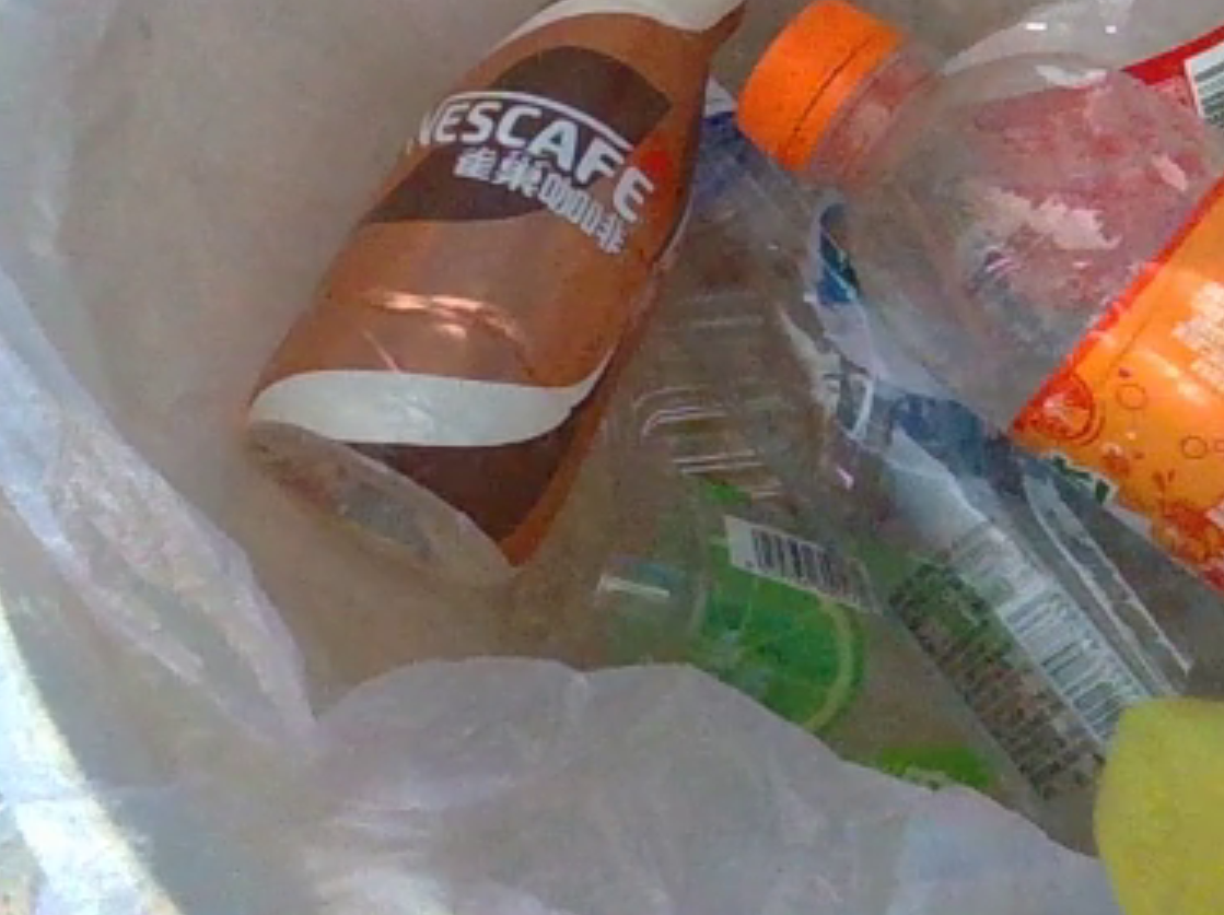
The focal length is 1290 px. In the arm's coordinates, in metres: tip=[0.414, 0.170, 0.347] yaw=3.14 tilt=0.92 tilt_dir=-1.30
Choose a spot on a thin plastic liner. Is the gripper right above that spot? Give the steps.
Thin plastic liner: at (700, 801)
Where the gripper would land: (663, 796)
Offset right in the image: about 0.004 m
Offset up in the image: about -0.001 m
Image right, in the arm's axes = (cos(yaw), sin(yaw)) = (cos(3.14), sin(3.14)) = (-1.000, 0.002)
Image up, in the arm's axes = (-sin(yaw), cos(yaw)) = (-0.002, -1.000)
Move = offset right * image right + offset up * image up = 0.004 * (-1.000, 0.002) + (-0.001) * (-0.002, -1.000) = (-0.004, 0.001) m
New position = tip + move = (0.414, 0.170) + (-0.004, 0.001) = (0.410, 0.171) m
Distance to move = sqrt((-0.004)^2 + 0.001^2) = 0.004 m
Lined up (within 0.02 m)? 0.004 < 0.02, so yes
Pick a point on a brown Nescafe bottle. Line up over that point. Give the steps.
Brown Nescafe bottle: at (523, 277)
Where the gripper would land: (663, 796)
Offset right in the image: about -0.023 m
Offset up in the image: about 0.085 m
Image right, in the arm's axes = (cos(yaw), sin(yaw)) = (cos(3.14), sin(3.14)) = (-1.000, 0.002)
Image up, in the arm's axes = (-sin(yaw), cos(yaw)) = (-0.002, -1.000)
Move = offset right * image right + offset up * image up = -0.023 * (-1.000, 0.002) + 0.085 * (-0.002, -1.000) = (0.023, -0.085) m
New position = tip + move = (0.414, 0.170) + (0.023, -0.085) = (0.437, 0.085) m
Distance to move = sqrt(0.023^2 + (-0.085)^2) = 0.088 m
Lined up to begin with (within 0.02 m)? 0.088 >= 0.02, so no
